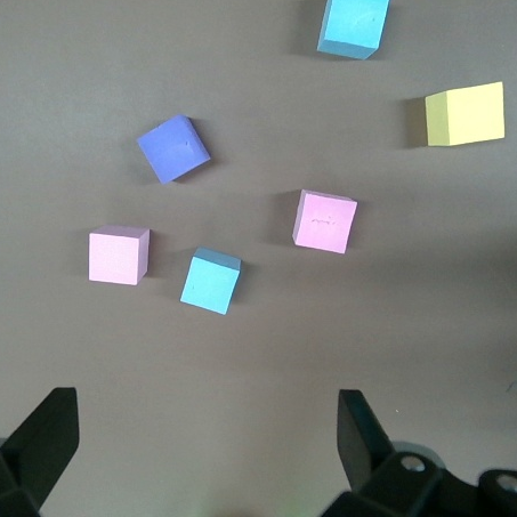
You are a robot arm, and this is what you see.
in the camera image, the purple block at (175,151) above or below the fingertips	above
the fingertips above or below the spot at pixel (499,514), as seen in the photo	above
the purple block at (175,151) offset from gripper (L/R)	left: 6.0 cm
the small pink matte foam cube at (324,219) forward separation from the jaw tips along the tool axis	36.5 cm
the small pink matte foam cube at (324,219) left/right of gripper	right
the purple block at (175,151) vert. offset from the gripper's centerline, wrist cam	up: 14.3 cm
